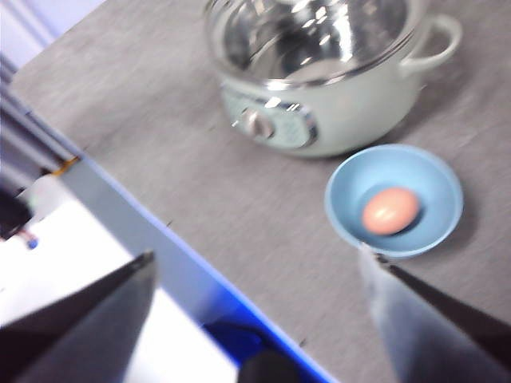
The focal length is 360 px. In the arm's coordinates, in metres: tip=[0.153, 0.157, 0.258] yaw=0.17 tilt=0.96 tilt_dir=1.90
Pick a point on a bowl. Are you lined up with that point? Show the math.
Bowl: pixel (394, 199)
Where the gripper would land if lowered straight down: (315, 360)
Gap right in the image ≈ 0.093 m
Gap up in the image ≈ 0.139 m
Image right, in the arm's axes = (cos(yaw), sin(yaw)) = (cos(0.17), sin(0.17)) = (0.986, 0.169)
Image up, in the arm's axes = (-sin(yaw), cos(yaw)) = (-0.169, 0.986)
Move = gap right × image right + gap up × image up = 0.093 × (0.986, 0.169) + 0.139 × (-0.169, 0.986) = (0.068, 0.153) m
Target = tip + move = (0.153, 0.157) + (0.068, 0.153) = (0.221, 0.310) m
Length of the move = √(0.068² + 0.153²) = 0.167 m
Lined up (within 0.02 m)? 0.167 ≥ 0.02, so no
